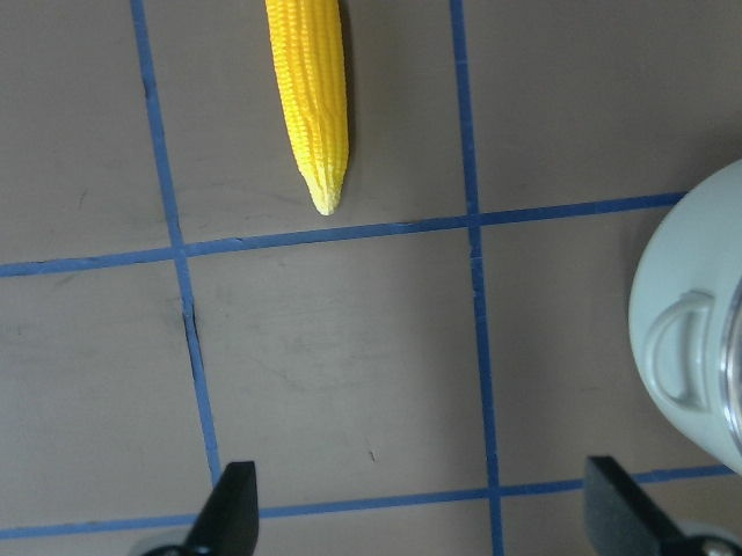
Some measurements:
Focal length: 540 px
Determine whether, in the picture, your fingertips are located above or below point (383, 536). The fingertips appear above point (383, 536) in the picture.
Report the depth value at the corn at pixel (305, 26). The depth is 0.367 meters.
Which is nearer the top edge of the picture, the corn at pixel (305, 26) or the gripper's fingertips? The corn at pixel (305, 26) is nearer the top of the picture than the gripper's fingertips.
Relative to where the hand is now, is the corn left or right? For the corn, it's left.
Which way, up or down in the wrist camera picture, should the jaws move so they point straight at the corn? Up, in the image.
